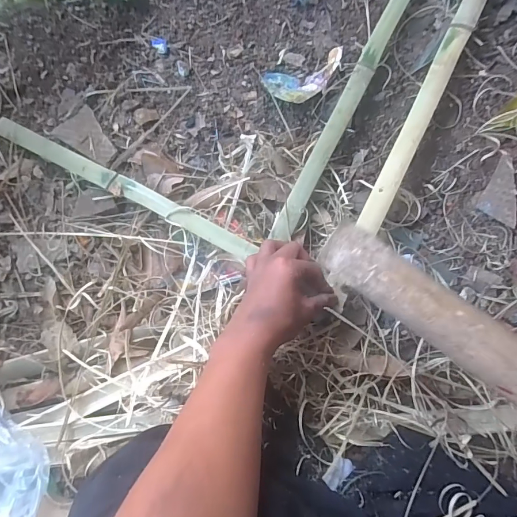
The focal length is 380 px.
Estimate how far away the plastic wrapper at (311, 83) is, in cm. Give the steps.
Opposite edges: (261, 82), (342, 52)
Actual size ≈ 11.5 cm
Size in the image = √((342 - 261)² + (82 - 52)²) = 86 px
Distance = focal length × actual size / size in the image = 380 × 11.5 / 86 = 50.8 cm
